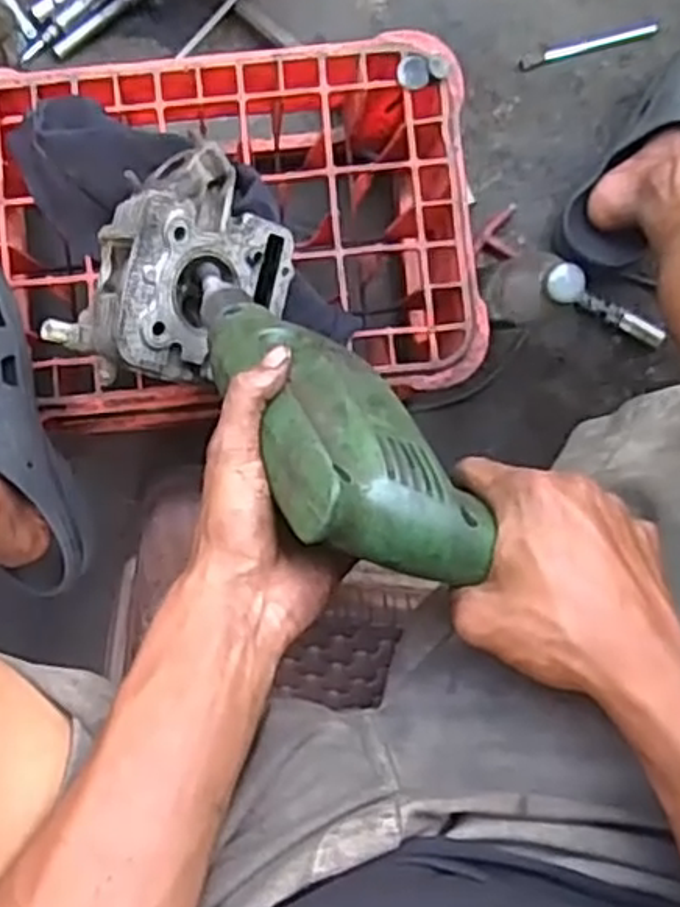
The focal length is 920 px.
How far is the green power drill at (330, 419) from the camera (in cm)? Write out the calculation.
Edges: (210, 289), (454, 586)
True size: about 19.2 cm
Size in pixels = sqrt((454 - 210)^2 + (586 - 289)^2) = 384 px
Distance = focal length * true size / size in pixels = 920 * 19.2 / 384 = 46.0 cm
